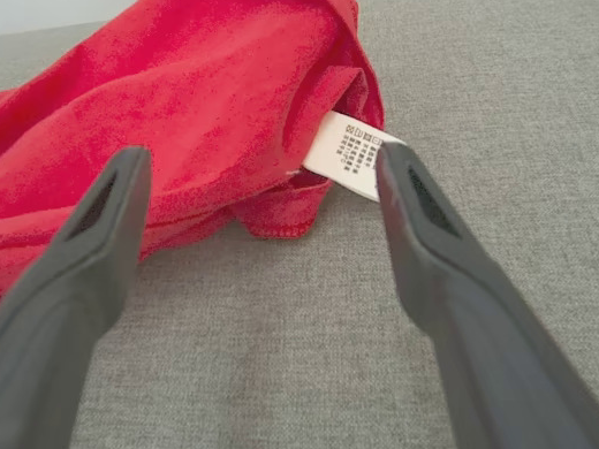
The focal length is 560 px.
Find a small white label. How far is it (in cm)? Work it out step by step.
Position in the image: (346, 142)
Edges: (339, 183), (367, 124)
Size in pixels = sqrt((367 - 339)^2 + (183 - 124)^2) = 65 px
Actual size ≈ 2.3 cm
Depth = focal length * actual size / size in pixels = 560 * 2.3 / 65 = 19.8 cm
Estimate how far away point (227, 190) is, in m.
0.169
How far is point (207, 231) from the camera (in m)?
0.203
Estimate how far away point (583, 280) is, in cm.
16.8
